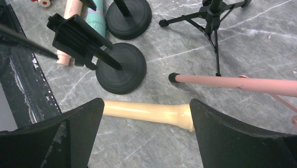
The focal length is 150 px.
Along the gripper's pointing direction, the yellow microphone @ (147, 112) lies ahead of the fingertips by 5.8 cm.
